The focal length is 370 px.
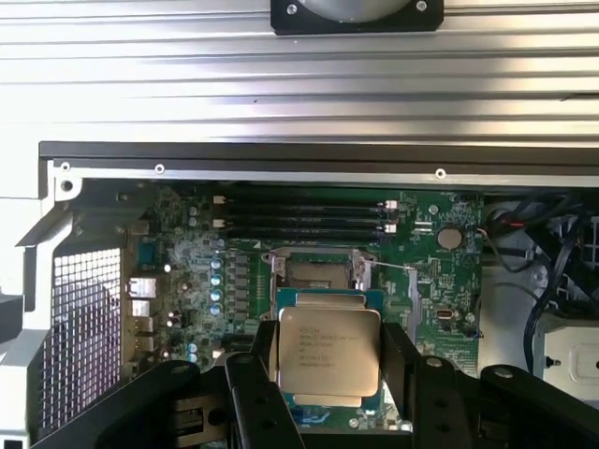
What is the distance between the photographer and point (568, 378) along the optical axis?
0.244 meters

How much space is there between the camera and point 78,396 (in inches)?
9.72

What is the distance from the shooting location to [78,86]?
371 millimetres

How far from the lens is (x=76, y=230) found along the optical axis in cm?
21.6

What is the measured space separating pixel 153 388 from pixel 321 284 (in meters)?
0.252

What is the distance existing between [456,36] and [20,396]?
16.90 inches

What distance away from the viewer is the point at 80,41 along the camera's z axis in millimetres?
371

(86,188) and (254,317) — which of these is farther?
(254,317)

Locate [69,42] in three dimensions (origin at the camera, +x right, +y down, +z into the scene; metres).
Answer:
(-0.234, -0.191, 0.372)

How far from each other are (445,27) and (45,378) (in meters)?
0.419

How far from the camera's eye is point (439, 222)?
32.7 cm

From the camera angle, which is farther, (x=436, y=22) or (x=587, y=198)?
(x=436, y=22)

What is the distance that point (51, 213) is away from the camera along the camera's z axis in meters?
0.196

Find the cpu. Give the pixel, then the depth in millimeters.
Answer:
[328, 351], 136 millimeters

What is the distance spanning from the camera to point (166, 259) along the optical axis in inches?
13.52

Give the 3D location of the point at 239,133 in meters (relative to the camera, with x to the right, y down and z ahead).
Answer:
(-0.058, -0.093, 0.360)

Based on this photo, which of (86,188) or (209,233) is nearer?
(86,188)

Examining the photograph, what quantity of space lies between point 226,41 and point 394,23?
163 millimetres
